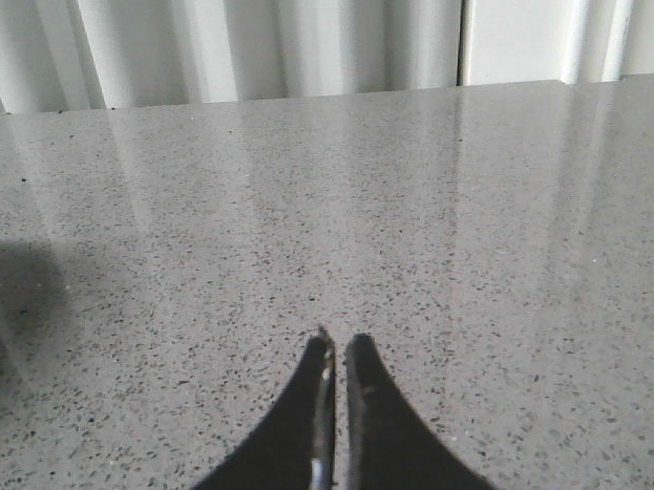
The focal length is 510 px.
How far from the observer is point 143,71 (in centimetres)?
62.3

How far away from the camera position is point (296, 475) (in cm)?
6.6

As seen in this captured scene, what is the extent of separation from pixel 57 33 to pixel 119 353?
0.529 meters

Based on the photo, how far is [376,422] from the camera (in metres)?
0.079

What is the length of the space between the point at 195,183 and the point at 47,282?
0.482ft

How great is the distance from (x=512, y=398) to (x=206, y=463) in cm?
11.6

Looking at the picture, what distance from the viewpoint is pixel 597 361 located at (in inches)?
8.38

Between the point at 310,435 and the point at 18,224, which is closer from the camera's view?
the point at 310,435

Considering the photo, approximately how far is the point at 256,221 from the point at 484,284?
154mm

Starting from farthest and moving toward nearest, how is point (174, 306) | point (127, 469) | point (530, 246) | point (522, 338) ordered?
point (530, 246), point (174, 306), point (522, 338), point (127, 469)

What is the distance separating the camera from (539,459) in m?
0.175

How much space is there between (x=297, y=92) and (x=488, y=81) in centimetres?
23.7

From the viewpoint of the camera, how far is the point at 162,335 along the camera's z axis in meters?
0.245

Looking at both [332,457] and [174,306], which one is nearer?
[332,457]

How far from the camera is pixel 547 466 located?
0.566 ft

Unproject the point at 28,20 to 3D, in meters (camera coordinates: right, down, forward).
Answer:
(-0.346, -0.261, 0.600)

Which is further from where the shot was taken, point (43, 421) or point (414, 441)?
point (43, 421)

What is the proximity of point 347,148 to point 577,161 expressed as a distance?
189 mm

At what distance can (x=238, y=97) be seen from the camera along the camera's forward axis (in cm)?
62.7

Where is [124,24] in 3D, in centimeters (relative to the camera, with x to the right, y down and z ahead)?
(-23.2, -25.3, 59.2)

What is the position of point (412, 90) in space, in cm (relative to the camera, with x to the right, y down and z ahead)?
(10.5, -19.1, 63.0)

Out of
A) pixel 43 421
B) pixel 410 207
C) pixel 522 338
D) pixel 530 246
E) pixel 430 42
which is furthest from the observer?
pixel 430 42

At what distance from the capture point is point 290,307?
258 mm
